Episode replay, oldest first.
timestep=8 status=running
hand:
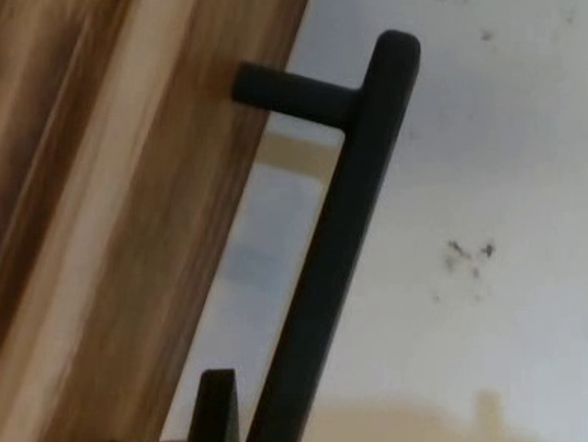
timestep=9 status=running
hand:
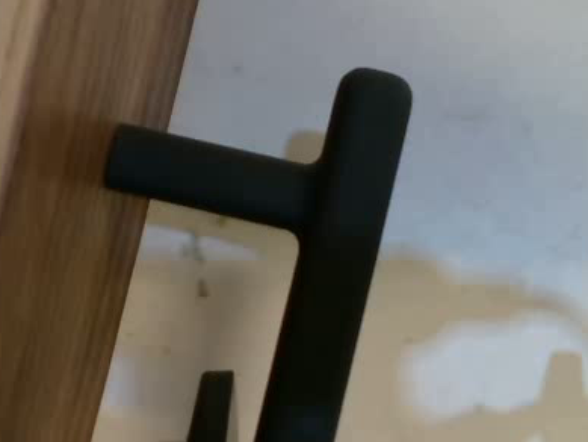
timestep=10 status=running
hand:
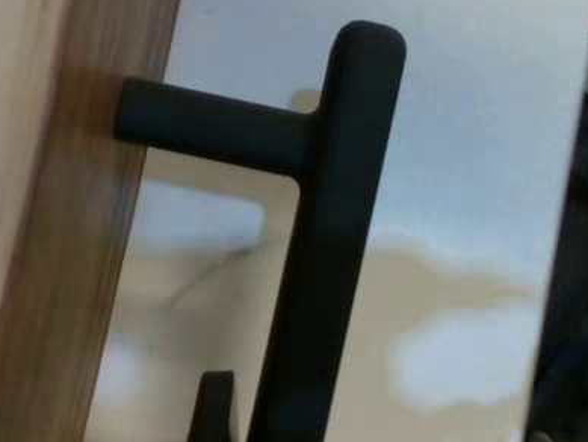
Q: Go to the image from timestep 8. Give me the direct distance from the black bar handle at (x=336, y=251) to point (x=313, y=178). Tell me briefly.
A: Taking depth into account, the black bar handle at (x=336, y=251) and point (x=313, y=178) are 8.6 centimeters apart.
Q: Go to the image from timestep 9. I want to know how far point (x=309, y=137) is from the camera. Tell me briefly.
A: Point (x=309, y=137) has a depth from the camera of 24.8 centimeters.
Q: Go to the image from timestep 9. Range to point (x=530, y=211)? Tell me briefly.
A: The range from the camera to point (x=530, y=211) is 24.6 centimeters.
